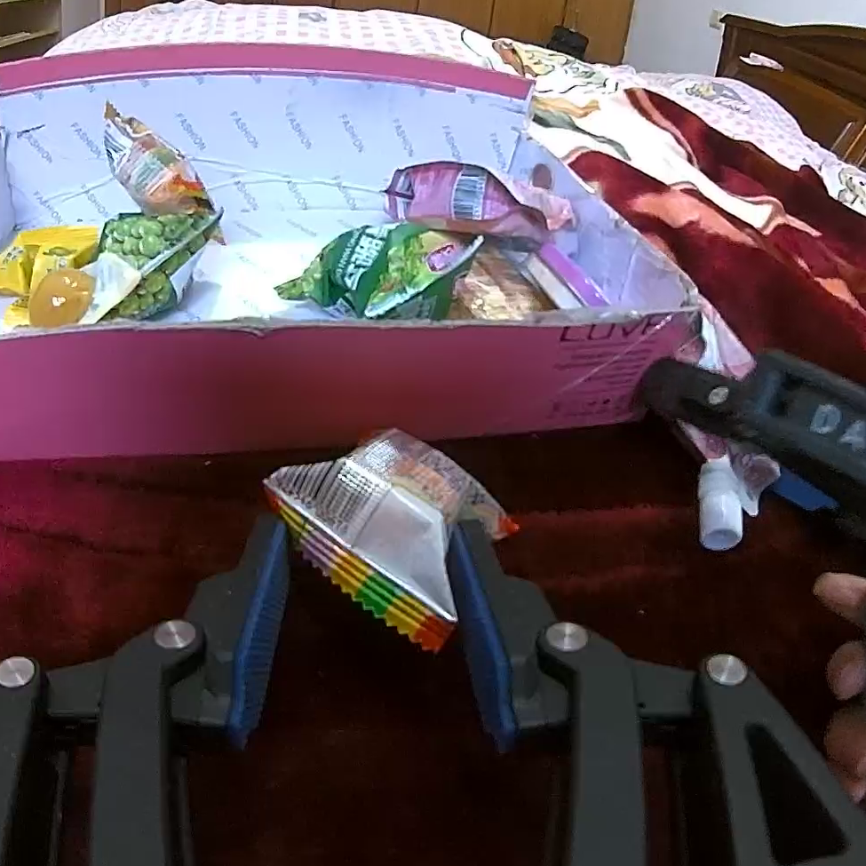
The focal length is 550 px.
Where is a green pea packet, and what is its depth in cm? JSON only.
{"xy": [398, 267], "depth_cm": 16.6}
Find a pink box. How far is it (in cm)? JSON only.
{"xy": [245, 384], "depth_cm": 13.1}
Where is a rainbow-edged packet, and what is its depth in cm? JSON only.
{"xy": [374, 516], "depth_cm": 10.7}
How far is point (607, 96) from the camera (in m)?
0.663
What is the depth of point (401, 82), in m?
0.232
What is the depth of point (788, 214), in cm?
51.1
